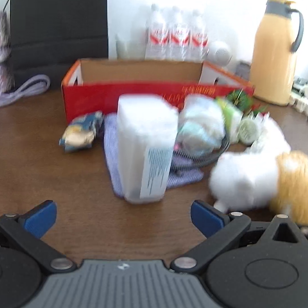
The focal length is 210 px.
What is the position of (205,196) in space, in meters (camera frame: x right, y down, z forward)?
(0.055, 0.044, 0.216)

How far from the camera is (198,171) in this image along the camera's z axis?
0.792 ft

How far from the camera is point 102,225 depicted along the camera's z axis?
6.86 inches

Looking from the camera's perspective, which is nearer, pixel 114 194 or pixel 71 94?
pixel 114 194

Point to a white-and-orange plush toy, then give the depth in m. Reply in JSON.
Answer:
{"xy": [266, 181], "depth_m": 0.174}

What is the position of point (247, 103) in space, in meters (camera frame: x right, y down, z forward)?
(0.167, -0.086, 0.340)

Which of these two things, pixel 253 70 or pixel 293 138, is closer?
pixel 293 138

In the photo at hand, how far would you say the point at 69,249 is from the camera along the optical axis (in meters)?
0.149

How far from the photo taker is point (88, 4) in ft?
1.274

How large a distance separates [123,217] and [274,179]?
0.471ft

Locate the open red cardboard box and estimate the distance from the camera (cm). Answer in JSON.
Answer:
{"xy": [153, 88], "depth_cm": 30.6}

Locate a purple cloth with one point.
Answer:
(113, 140)

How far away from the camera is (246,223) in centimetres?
8.8

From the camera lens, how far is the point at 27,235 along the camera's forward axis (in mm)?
68

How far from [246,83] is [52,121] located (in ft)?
1.176

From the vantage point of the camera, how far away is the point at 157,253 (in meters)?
0.157

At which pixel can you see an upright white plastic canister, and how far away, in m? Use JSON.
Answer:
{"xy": [145, 153], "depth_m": 0.164}

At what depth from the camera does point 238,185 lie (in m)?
0.180

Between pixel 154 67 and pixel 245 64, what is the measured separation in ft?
1.128

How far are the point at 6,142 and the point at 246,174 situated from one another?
321 mm

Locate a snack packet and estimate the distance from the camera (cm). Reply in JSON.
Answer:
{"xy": [81, 135], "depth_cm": 25.4}
